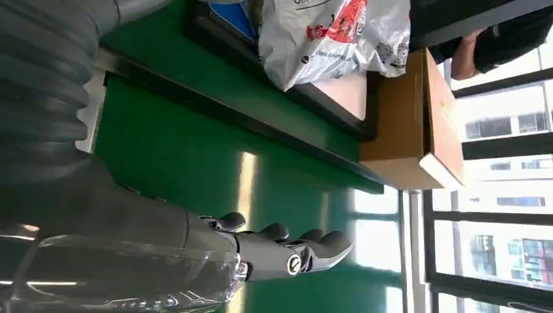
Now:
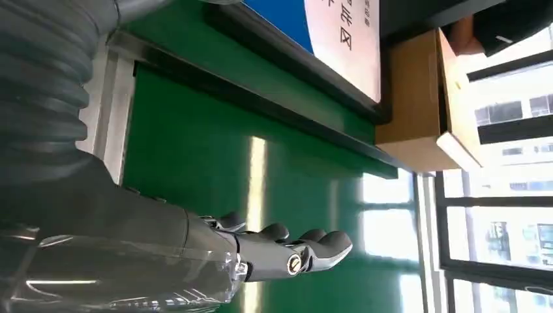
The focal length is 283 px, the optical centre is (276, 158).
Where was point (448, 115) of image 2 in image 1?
[432, 136]
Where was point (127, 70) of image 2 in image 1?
[97, 80]
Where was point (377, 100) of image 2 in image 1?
[362, 118]
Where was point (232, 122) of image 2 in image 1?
[211, 136]
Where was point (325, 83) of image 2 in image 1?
[308, 100]
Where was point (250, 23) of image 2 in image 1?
[230, 38]
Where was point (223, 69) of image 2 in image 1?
[200, 84]
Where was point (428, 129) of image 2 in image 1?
[411, 149]
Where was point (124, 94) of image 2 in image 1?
[95, 106]
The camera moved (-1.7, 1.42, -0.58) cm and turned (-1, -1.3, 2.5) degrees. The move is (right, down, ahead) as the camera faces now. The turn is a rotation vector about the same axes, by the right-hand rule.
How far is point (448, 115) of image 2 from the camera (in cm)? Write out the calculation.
In image 1: (432, 136)
Lens distortion: small
Corrected for the turn = (432, 136) rotated by (1, 1.3, -2.5) degrees = (440, 124)
Parallax in y = 124 - 115 = 9 px, too small to triangulate
Estimated depth: about 40.5 cm
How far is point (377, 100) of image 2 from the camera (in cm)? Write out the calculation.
In image 1: (362, 118)
Lens distortion: small
Corrected for the turn = (362, 118) rotated by (1, 1.3, -2.5) degrees = (367, 109)
Parallax in x = 367 - 377 = -10 px
Pixels from centre = 367 - 276 = 91 px
Depth = (focal length * move right - pixels from centre * move ahead) / parallax = (283 * (-1.7) - 91 * (-0.58)) / (-10) = (-481.1 - (-52.78)) / (-10) = -428.32 / (-10) = 42.8 cm
